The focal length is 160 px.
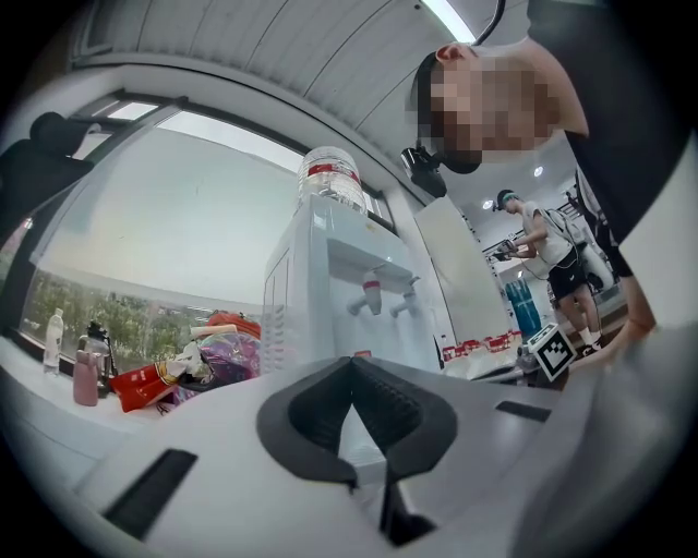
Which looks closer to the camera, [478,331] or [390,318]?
[390,318]

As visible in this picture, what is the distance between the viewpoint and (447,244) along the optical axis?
4.409ft

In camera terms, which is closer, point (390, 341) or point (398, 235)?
point (390, 341)

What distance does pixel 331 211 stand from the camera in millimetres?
255

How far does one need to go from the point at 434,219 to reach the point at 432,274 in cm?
55.8

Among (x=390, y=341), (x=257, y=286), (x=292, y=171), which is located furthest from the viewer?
(x=292, y=171)

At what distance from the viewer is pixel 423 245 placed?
1522 millimetres

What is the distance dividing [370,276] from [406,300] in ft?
0.37

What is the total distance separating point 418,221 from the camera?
63.77 inches

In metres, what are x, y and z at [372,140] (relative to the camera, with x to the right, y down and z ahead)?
(0.266, -1.778, 1.739)

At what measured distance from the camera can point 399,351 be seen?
0.922ft

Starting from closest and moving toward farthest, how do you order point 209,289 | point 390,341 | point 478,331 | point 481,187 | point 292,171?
point 390,341, point 209,289, point 478,331, point 292,171, point 481,187

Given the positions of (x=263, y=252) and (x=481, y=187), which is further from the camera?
(x=481, y=187)

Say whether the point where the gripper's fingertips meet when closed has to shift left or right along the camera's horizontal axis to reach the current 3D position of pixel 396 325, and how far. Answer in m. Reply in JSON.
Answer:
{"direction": "right", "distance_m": 0.079}

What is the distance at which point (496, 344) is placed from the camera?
0.54 metres

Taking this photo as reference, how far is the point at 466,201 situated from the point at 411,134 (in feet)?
6.20

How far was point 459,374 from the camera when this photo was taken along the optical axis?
0.64 m

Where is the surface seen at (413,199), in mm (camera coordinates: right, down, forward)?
(917, -1152, 2206)

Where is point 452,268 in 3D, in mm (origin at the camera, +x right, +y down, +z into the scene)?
(862, -78, 1283)

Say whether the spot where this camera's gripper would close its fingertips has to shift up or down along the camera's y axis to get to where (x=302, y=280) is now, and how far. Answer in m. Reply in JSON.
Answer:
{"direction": "up", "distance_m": 0.050}

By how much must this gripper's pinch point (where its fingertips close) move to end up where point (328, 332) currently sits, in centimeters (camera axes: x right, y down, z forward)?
(-3.4, 0.9, 6.9)

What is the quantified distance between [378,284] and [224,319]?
51.5cm

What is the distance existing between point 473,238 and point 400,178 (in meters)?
1.43

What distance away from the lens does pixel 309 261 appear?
19.9 centimetres

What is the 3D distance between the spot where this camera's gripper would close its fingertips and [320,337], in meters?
0.07

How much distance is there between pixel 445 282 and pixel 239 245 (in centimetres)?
151.5

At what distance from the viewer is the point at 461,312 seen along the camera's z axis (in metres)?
1.15
